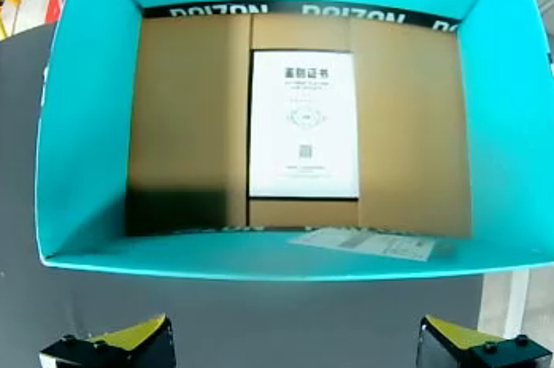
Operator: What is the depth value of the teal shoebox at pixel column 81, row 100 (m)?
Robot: 0.238m
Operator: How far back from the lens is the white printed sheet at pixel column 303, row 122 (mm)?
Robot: 347mm
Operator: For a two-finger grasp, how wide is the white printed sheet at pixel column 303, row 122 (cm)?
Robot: 11.3cm
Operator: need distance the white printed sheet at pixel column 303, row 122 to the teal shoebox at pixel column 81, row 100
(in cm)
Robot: 22.4cm
